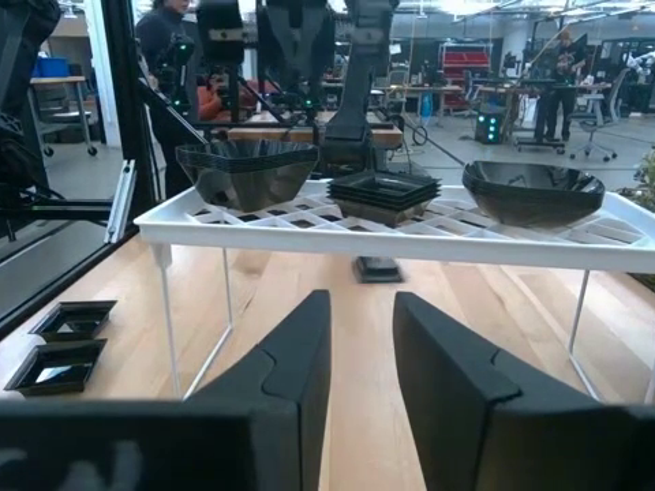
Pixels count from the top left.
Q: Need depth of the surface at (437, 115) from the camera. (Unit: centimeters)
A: The surface at (437, 115) sits about 395.8 cm away.
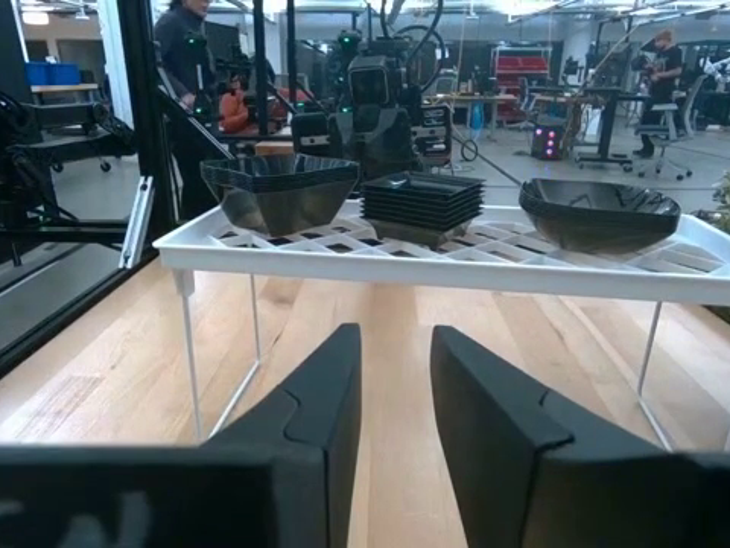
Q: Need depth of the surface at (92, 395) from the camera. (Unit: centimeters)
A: The surface at (92, 395) sits about 39.5 cm away.
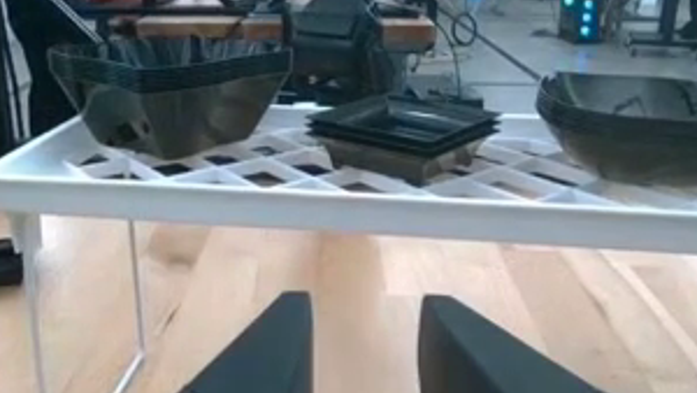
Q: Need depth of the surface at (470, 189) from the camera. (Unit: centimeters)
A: The surface at (470, 189) sits about 29.7 cm away.
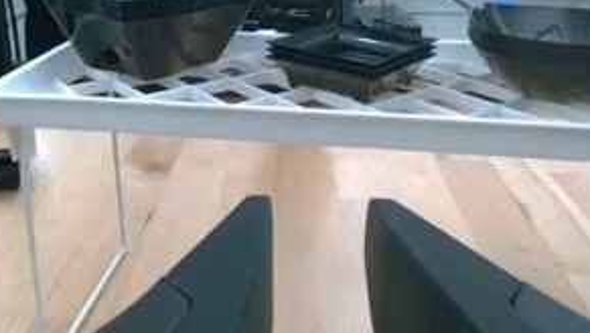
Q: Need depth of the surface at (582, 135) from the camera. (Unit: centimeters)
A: The surface at (582, 135) sits about 26.6 cm away.
